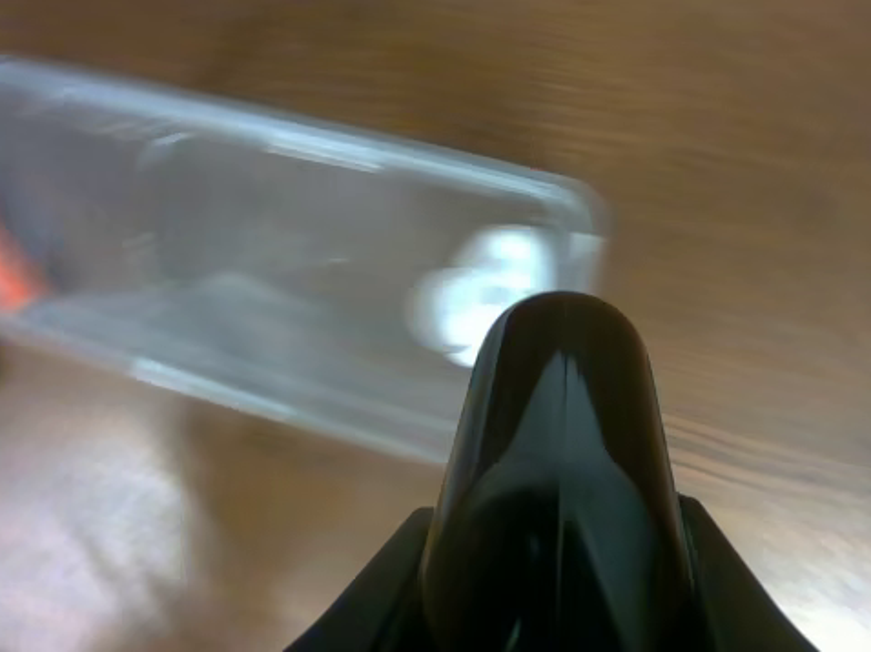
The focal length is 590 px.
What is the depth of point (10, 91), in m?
0.409
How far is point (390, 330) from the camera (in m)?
0.370
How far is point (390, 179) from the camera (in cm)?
35.8
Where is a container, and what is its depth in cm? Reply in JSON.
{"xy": [268, 257], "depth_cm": 38.1}
